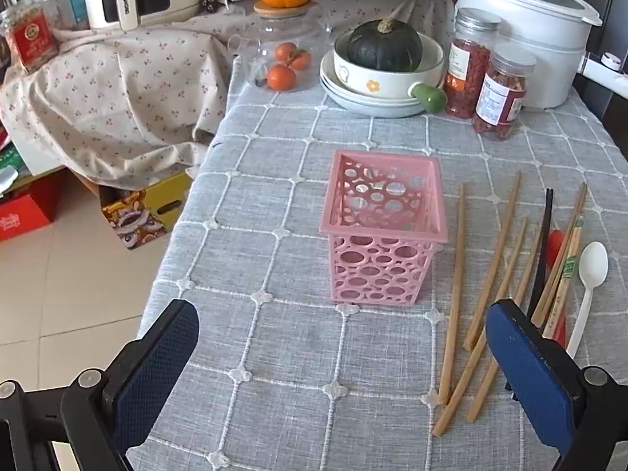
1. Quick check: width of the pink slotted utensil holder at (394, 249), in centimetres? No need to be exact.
8
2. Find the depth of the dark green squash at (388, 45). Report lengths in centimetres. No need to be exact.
41
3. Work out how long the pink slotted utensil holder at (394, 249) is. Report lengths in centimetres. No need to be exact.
12
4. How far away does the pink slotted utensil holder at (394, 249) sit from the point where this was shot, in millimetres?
221
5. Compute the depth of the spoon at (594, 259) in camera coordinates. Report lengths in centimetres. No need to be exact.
29
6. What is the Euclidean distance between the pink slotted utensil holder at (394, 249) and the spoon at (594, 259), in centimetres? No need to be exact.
24
